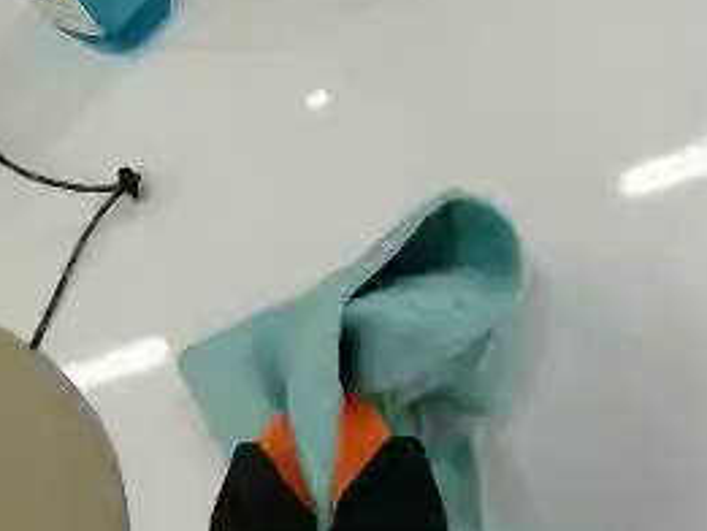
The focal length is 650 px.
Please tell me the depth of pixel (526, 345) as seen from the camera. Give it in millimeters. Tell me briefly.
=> Looking through the camera, pixel (526, 345) is about 276 mm away.
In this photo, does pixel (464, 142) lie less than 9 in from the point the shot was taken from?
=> no
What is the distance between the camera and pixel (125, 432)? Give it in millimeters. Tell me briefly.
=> From where the picture was taken, pixel (125, 432) is about 304 mm away.
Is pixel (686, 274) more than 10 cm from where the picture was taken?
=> yes
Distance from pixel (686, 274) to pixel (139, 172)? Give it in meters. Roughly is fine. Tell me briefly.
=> Taking depth into account, pixel (139, 172) and pixel (686, 274) are 0.28 m apart.
